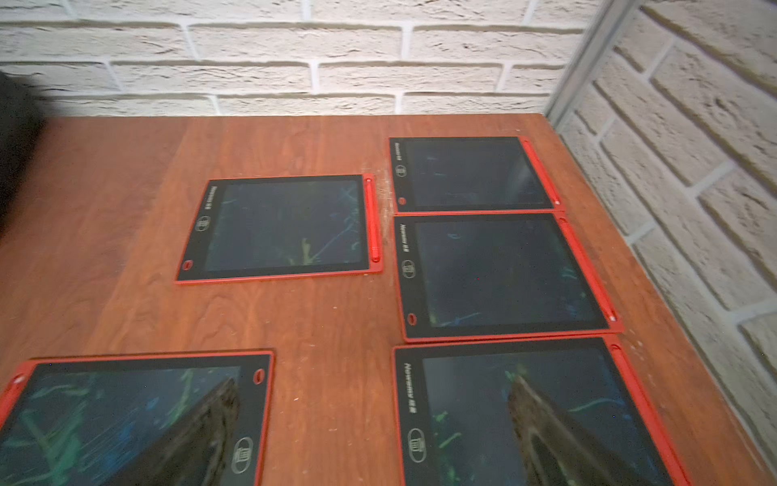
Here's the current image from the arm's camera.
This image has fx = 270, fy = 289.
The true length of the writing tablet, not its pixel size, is 21.7 cm.
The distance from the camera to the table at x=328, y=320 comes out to 26.8 cm.
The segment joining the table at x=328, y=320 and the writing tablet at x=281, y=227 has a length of 12.1 cm.
